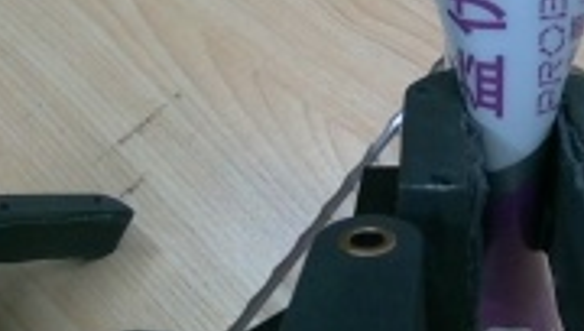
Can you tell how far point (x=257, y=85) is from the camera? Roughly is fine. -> approximately 11 inches
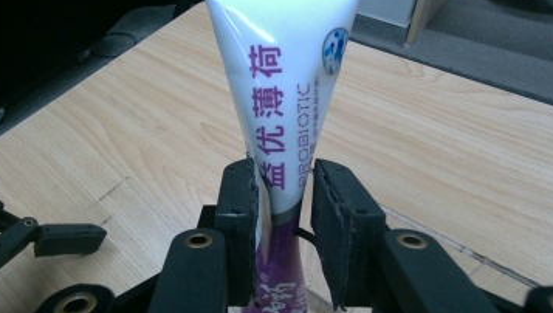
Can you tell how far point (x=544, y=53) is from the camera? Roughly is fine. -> approximately 49 inches
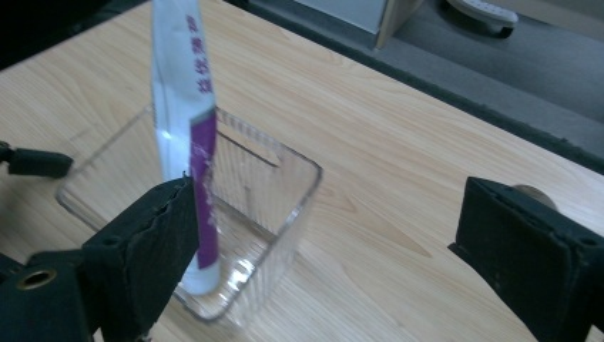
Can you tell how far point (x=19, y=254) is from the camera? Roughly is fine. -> approximately 10 inches
